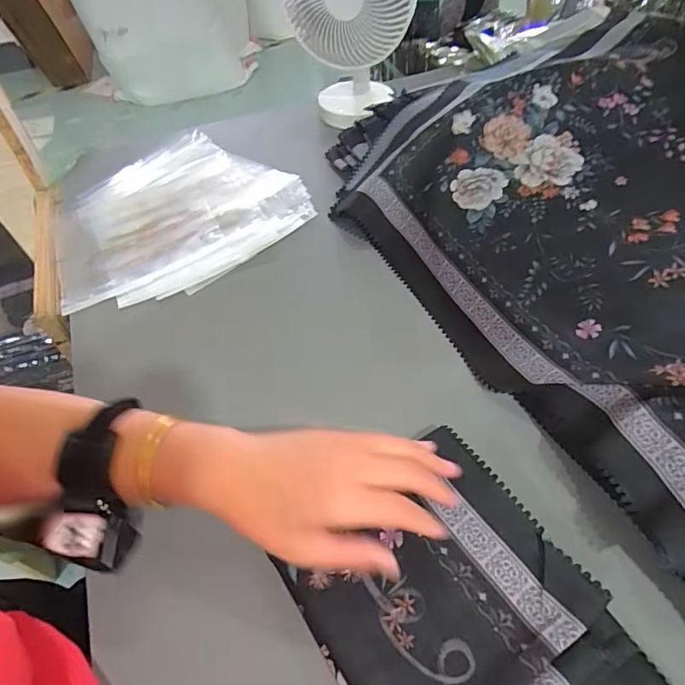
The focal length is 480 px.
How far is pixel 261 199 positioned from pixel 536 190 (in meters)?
0.336

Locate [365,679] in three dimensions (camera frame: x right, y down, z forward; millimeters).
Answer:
(15, 213, 303)

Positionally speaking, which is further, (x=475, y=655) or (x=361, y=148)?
(x=361, y=148)

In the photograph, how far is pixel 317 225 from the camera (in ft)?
2.039

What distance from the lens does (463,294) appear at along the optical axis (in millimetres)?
496

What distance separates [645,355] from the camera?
1.217 feet

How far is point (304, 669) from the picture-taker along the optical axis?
339 mm

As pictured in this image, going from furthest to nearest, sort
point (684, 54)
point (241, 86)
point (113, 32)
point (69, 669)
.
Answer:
point (241, 86), point (113, 32), point (684, 54), point (69, 669)

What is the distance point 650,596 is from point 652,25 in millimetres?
710

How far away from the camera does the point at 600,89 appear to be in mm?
575

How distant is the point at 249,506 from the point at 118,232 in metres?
0.465

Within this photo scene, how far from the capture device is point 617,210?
46.5 centimetres

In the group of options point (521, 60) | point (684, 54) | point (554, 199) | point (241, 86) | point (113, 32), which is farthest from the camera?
point (241, 86)

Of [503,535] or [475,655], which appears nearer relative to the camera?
[475,655]

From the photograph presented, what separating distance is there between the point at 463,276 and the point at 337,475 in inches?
11.03

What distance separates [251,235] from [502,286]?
295mm

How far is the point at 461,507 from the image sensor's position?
365 millimetres

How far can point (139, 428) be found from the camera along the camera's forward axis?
324 millimetres

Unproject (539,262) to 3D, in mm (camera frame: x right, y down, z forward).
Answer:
(186, -75, 451)

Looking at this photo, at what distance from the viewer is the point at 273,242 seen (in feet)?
1.904

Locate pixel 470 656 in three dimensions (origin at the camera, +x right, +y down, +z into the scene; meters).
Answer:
(0.085, 0.207, 0.316)

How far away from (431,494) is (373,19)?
64.5 centimetres

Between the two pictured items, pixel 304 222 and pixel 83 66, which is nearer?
pixel 304 222
